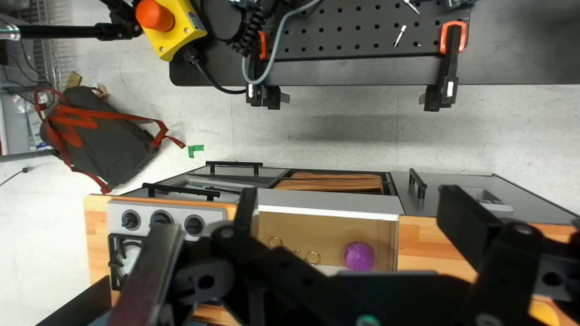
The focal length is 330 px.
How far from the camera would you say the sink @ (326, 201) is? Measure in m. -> 0.770 meters
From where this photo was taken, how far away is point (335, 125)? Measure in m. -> 1.248 meters
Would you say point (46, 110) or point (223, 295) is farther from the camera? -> point (46, 110)
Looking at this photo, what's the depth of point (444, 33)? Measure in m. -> 0.449 meters
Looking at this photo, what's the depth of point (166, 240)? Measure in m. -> 0.109 meters
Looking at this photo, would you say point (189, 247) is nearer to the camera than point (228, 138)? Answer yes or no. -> yes
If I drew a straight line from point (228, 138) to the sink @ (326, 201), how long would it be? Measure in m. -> 0.697 meters
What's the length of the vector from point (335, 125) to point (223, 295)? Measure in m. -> 1.164 meters
